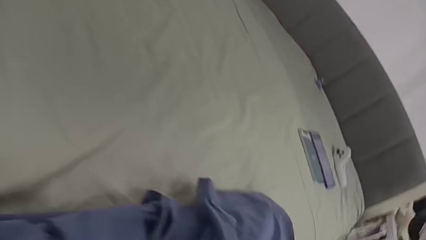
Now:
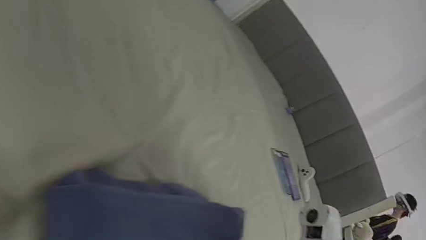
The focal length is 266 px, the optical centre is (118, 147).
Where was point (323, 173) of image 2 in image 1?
[361, 152]
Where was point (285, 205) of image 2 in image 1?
[315, 195]
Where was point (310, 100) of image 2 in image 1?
[341, 70]
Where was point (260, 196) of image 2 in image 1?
[283, 189]
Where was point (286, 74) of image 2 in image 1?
[312, 43]
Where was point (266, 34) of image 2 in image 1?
[286, 1]
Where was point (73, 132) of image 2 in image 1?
[0, 146]
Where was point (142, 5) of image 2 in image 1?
out of view
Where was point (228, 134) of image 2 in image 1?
[238, 118]
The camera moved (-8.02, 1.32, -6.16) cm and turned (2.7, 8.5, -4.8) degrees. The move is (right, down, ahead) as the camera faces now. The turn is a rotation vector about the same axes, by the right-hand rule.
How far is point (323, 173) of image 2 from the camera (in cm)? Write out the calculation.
Match in image 1: (361, 152)
Lens distortion: too large to triangulate
Depth by eye ≈ 86.7 cm
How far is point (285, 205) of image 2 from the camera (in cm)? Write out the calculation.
Match in image 1: (315, 195)
Lens distortion: too large to triangulate
Depth by eye ≈ 62.2 cm
